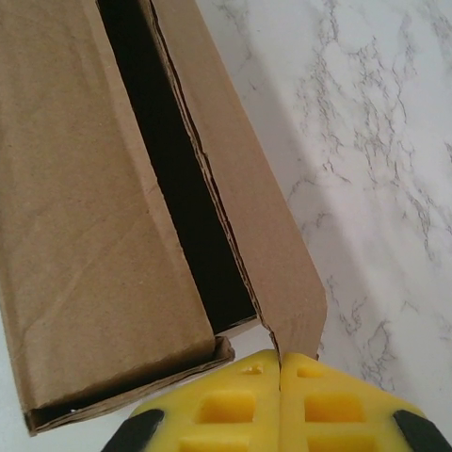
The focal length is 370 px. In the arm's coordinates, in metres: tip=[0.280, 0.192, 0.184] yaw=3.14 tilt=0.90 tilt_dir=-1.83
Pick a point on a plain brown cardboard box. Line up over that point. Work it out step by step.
Plain brown cardboard box: pixel (106, 324)
Going straight down, the gripper lands at: (202, 387)
Gap right in the image ≈ -0.044 m
Gap up in the image ≈ 0.012 m
Image right, in the arm's axes = (cos(yaw), sin(yaw)) = (cos(3.14), sin(3.14)) = (-1.000, 0.002)
Image up, in the arm's axes = (-sin(yaw), cos(yaw)) = (-0.002, -1.000)
Move = gap right * image right + gap up * image up = -0.044 * (-1.000, 0.002) + 0.012 * (-0.002, -1.000) = (0.044, -0.012) m
Goal = tip + move = (0.280, 0.192) + (0.044, -0.012) = (0.324, 0.180) m
Length of the move = sqrt(0.044^2 + (-0.012)^2) = 0.046 m
Lined up before moving (within 0.02 m)? 0.046 >= 0.02, so no
